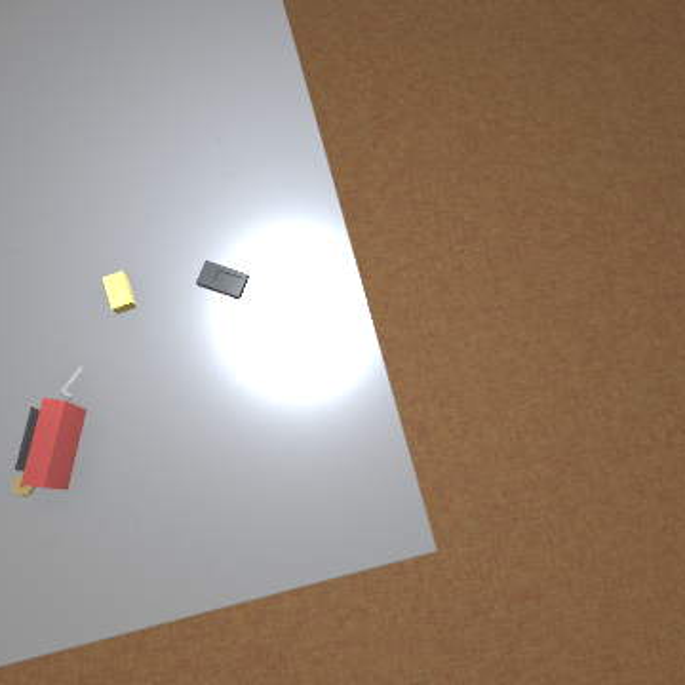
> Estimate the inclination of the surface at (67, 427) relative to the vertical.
2°
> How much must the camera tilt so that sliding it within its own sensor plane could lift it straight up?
75°
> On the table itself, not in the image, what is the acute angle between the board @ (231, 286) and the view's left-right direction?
19°
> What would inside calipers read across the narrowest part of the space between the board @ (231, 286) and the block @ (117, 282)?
11.0 centimeters
